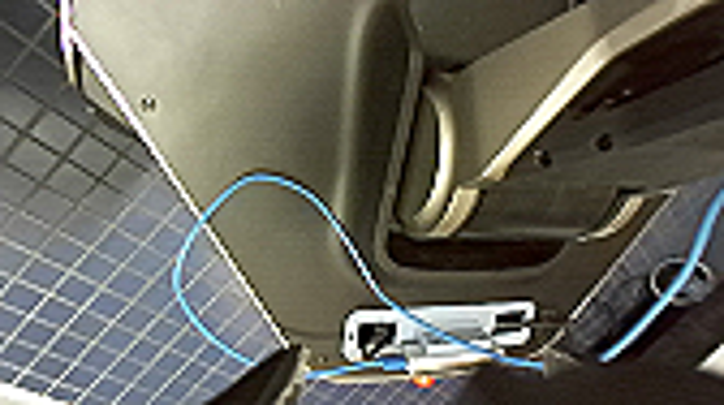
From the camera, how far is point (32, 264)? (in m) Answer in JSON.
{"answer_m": 0.593}
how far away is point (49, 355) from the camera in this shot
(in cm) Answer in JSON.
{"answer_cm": 66.2}
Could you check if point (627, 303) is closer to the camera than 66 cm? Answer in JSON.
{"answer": false}
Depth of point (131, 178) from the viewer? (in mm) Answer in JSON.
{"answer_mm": 594}
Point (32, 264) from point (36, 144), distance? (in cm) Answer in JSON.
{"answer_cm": 19.0}
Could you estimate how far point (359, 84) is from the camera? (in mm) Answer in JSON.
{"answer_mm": 309}
